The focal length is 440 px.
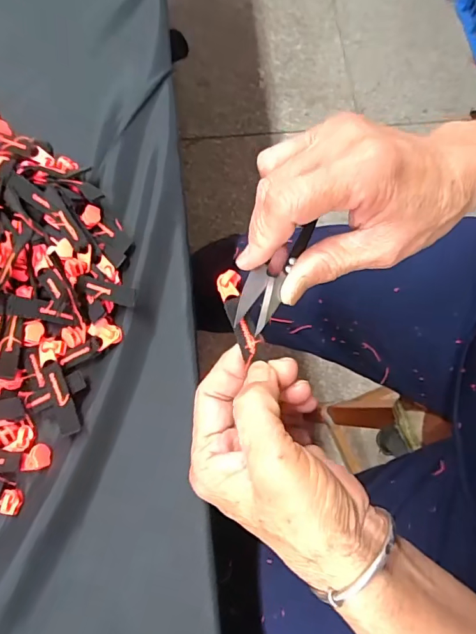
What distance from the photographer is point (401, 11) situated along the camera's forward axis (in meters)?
1.328

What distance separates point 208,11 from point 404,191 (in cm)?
141.7

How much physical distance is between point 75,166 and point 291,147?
0.535 ft

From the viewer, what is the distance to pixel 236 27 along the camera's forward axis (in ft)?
4.490

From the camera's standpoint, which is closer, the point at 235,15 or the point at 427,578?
the point at 427,578

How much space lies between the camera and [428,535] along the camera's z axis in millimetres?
347

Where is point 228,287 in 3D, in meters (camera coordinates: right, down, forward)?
(-0.005, -0.016, 0.241)

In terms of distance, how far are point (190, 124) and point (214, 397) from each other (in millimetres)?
1128

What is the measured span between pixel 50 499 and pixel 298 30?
1.401 metres

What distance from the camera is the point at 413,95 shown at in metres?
1.244

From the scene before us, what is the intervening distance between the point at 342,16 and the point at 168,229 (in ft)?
4.454

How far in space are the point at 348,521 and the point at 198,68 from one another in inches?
50.68

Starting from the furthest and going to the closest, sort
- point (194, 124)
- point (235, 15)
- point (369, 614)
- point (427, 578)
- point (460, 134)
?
point (235, 15)
point (194, 124)
point (460, 134)
point (427, 578)
point (369, 614)

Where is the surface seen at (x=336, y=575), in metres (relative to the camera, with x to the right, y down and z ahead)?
(0.044, 0.114, 0.197)

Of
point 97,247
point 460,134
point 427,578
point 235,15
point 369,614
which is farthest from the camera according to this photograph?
point 235,15

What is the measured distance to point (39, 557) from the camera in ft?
0.835

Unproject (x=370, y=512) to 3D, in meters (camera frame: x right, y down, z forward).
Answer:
(0.066, 0.098, 0.223)

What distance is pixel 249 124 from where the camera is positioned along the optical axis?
1.210 meters

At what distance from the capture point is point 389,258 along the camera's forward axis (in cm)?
22.8

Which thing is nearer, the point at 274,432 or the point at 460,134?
the point at 274,432

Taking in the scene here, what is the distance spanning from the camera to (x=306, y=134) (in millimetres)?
230

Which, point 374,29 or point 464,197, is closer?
point 464,197

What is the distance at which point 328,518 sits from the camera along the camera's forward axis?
193 millimetres
